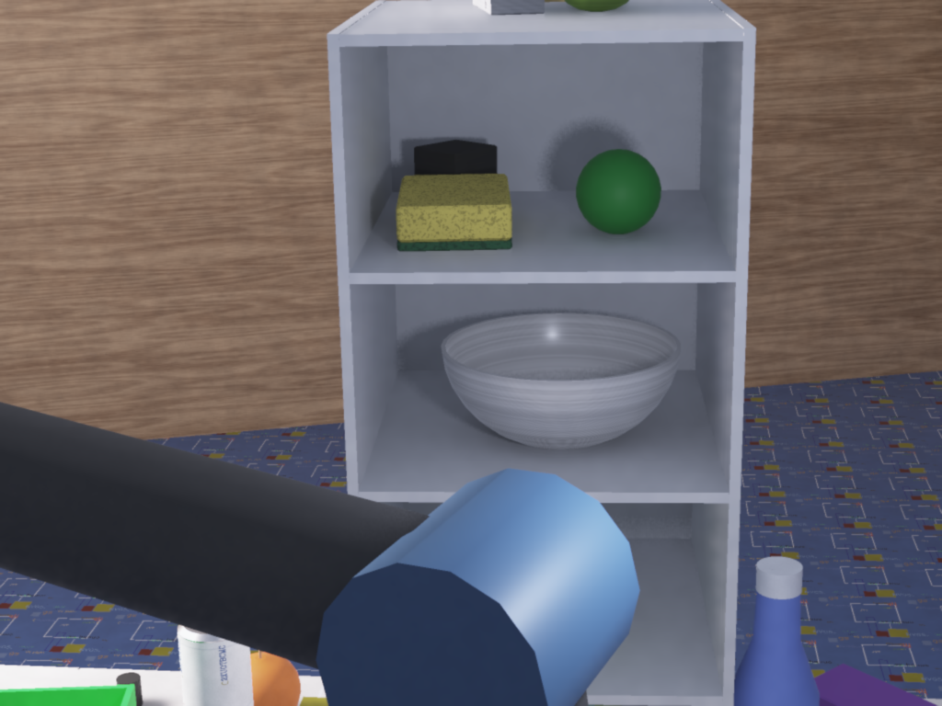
- Quick sanity check: the ball at 618,191 more than 240 centimetres out from the camera?
- no
- What distance is the bowl at 561,358 from the camera at, in centimetres?
- approximately 116.2 centimetres
- Straight-line distance, the ball at 618,191 to the spot at 443,506, in centimetres?
- approximately 52.0 centimetres
- What's the depth of the spot at 171,631 in this frame, in centimetres?
- approximately 321.3 centimetres
- Looking at this photo, what's the depth of the sponge at 453,212, in centimetres?
- approximately 100.6 centimetres
- Find the difference in distance from the camera, the spot at 253,698 versus the spot at 422,198. [centimetres]
- approximately 23.6 centimetres
